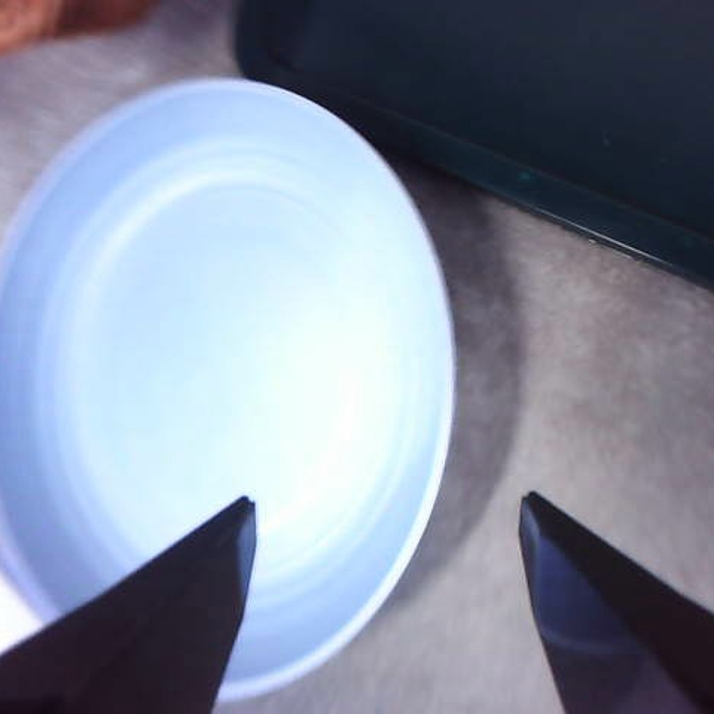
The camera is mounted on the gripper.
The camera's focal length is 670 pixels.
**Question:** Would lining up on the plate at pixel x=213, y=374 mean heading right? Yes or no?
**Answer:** no

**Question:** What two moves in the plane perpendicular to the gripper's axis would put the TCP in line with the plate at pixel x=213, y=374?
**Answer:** left by 6.5 centimetres and down by 2.4 centimetres

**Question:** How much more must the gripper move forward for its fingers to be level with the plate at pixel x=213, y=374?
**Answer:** approx. 12.4 centimetres

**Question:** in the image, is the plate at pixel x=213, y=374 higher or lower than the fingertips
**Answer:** higher

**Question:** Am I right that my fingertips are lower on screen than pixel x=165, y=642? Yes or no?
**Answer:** no

